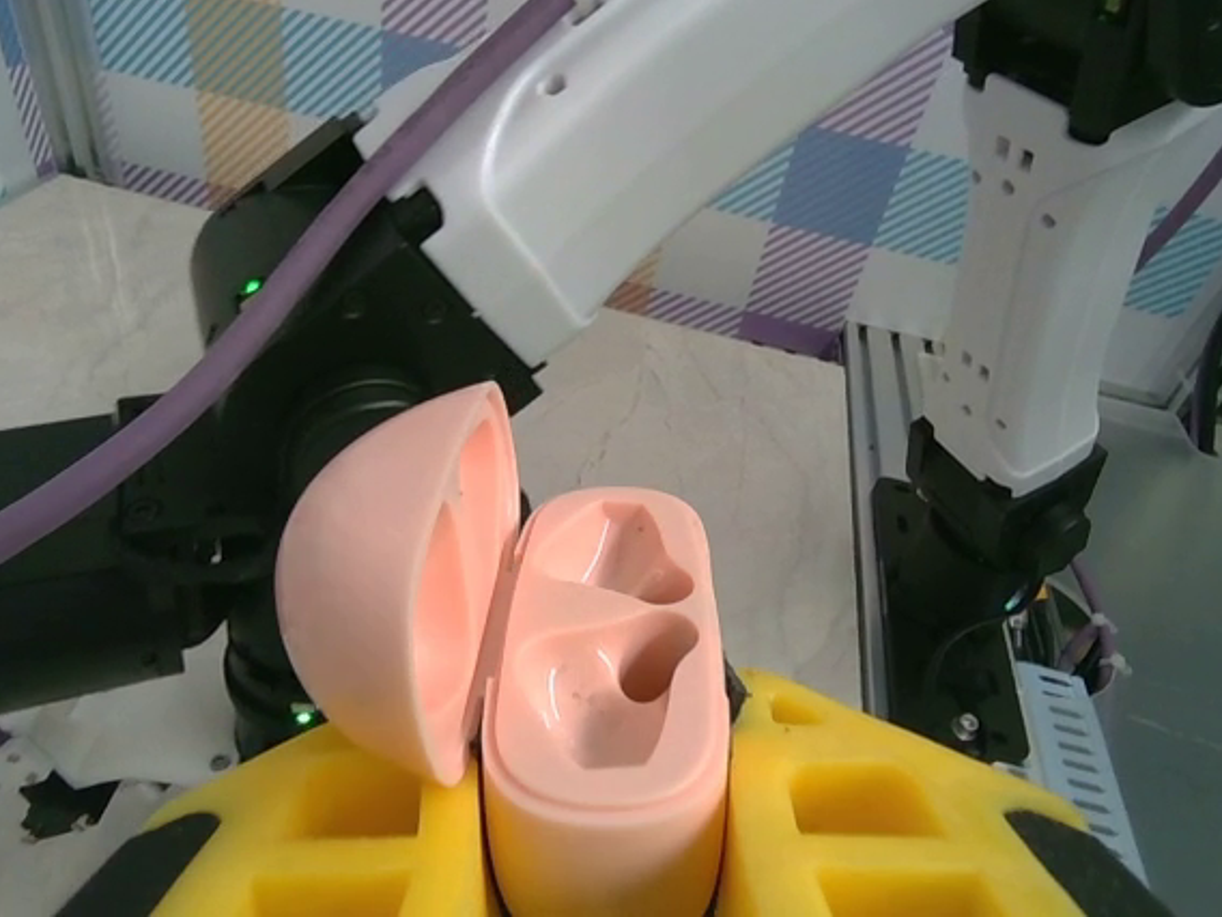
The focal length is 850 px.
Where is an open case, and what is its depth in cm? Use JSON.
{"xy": [605, 692], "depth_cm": 7.4}
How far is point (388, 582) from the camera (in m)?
0.06
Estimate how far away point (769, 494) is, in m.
0.57
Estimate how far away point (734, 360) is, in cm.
68.4
